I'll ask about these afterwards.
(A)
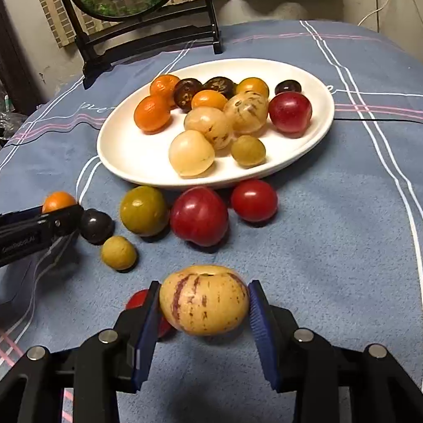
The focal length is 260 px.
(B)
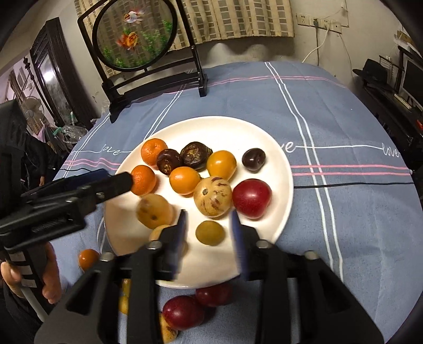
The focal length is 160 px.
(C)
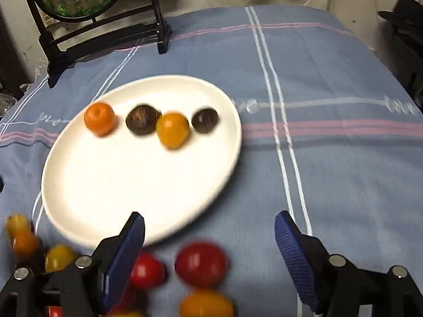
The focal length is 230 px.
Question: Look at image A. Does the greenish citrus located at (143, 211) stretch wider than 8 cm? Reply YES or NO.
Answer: NO

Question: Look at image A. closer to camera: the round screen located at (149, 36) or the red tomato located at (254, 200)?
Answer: the red tomato

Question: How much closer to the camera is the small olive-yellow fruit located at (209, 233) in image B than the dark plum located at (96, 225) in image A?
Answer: 4.1 cm

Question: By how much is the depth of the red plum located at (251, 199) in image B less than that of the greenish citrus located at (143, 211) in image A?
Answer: 2.4 cm

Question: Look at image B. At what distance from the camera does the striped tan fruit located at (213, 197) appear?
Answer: 16.4 cm

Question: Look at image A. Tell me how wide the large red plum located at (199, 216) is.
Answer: 3.8 cm

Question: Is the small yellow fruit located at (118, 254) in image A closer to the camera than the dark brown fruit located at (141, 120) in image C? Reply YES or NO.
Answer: YES

